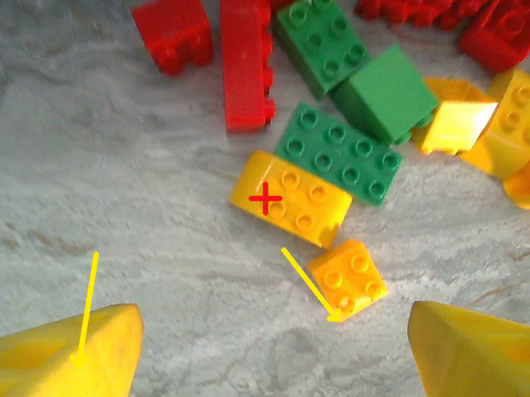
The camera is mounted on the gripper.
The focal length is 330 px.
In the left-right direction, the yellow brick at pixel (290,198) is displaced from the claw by 0.009 m to the right.
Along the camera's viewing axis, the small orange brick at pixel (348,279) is 0.170 m out.
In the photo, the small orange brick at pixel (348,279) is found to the right of the gripper.
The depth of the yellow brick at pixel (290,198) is 0.166 m.
